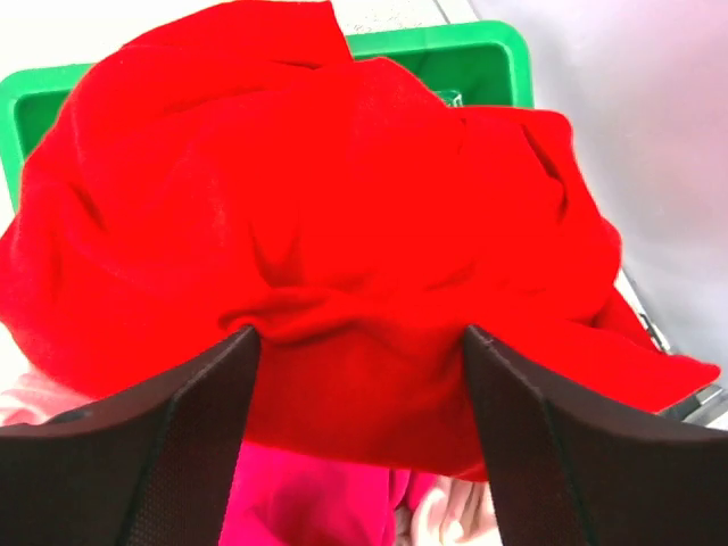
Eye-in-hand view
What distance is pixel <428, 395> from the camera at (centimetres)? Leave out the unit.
14.4
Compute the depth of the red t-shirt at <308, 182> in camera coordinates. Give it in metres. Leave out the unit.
0.142
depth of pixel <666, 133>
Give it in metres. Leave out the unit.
0.233
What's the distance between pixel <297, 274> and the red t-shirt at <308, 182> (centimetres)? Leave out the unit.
3.0
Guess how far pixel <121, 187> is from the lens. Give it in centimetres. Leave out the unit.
13.7
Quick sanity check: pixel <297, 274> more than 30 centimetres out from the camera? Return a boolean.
false
